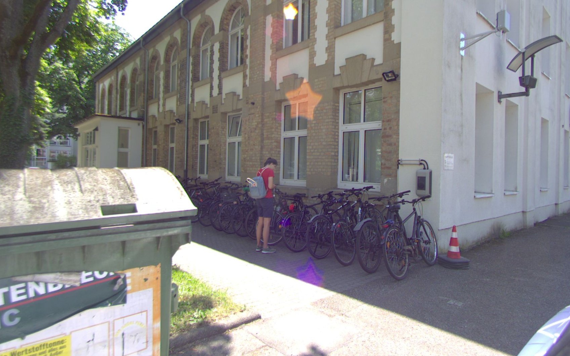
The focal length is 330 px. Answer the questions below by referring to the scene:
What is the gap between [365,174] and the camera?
760 centimetres

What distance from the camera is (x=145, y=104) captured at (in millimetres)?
16678

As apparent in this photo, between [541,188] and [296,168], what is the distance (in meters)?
7.89

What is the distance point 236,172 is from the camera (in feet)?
36.8

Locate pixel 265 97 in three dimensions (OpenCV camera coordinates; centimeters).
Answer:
(-57, -225, 959)

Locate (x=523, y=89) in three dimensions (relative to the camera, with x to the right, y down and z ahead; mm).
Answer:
(6471, -2318, 9072)

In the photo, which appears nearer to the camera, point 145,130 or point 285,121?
point 285,121

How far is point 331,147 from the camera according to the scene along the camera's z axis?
7766 mm

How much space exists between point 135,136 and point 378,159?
44.2 feet

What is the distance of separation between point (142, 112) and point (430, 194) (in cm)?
1547

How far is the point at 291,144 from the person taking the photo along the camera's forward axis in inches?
389

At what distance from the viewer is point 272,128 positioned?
934 cm

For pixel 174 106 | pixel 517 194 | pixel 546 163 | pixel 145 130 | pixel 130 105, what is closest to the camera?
pixel 517 194

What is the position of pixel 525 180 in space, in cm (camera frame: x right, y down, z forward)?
(663, 6, 934)

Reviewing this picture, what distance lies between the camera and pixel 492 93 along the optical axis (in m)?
7.63

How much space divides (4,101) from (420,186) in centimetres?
985

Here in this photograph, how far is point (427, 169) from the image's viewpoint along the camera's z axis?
5.84 m

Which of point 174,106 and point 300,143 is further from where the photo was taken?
point 174,106

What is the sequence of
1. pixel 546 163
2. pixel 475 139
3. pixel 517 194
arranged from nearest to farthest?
pixel 475 139 < pixel 517 194 < pixel 546 163

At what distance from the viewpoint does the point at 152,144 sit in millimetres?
16813

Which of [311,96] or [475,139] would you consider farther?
[311,96]

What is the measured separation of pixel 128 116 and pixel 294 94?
13872 mm

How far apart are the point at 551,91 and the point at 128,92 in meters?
19.7
